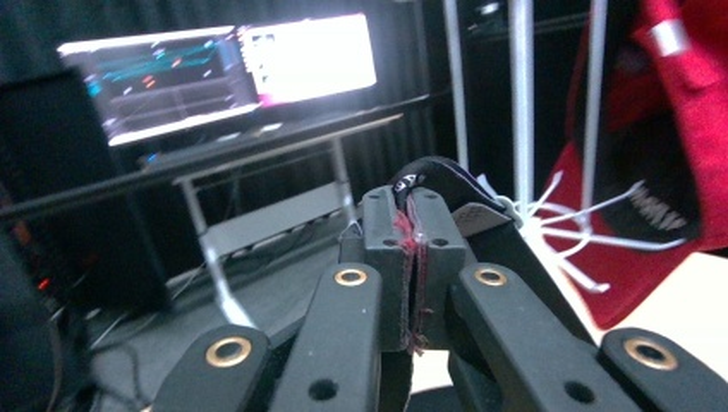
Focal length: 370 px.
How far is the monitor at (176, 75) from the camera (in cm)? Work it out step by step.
Real span ≈ 57.1 cm
Opposite edges: (89, 94), (242, 62)
Apparent span = sqrt((242 - 89)^2 + (94 - 62)^2) = 156 px
Distance = focal length * real span / apparent span = 370 * 57.1 / 156 = 135.4 cm
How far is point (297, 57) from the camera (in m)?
1.71
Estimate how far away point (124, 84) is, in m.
1.35
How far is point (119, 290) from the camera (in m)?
1.62
